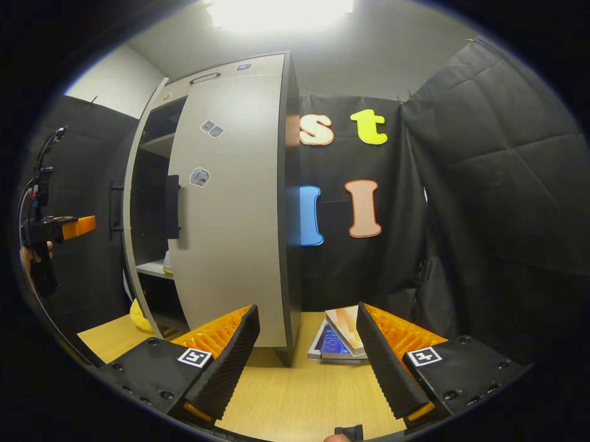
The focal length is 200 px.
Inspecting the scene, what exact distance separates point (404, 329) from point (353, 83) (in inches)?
55.89

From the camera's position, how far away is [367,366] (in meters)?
0.373

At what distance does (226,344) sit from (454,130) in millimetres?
941

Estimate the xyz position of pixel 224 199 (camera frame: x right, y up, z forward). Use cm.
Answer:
(-14.0, 4.9, 36.8)

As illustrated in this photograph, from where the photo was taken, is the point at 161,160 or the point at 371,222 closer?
the point at 161,160

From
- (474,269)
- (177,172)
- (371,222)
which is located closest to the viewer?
(177,172)

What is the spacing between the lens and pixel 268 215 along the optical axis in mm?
374

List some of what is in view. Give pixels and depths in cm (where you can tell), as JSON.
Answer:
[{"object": "shoe cabinet", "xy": [222, 202], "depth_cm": 36.8}, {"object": "table", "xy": [307, 393]}]

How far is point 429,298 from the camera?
711 millimetres

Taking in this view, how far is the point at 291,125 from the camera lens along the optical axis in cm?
43.5

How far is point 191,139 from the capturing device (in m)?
0.361

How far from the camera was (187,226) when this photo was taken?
365 millimetres

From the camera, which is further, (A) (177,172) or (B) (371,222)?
(B) (371,222)

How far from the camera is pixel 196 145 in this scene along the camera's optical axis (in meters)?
0.362

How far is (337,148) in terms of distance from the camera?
913 millimetres

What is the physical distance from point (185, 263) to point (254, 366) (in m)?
0.390

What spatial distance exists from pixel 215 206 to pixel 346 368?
1.894 ft

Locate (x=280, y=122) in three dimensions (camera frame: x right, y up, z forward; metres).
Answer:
(-0.035, 0.241, 0.374)
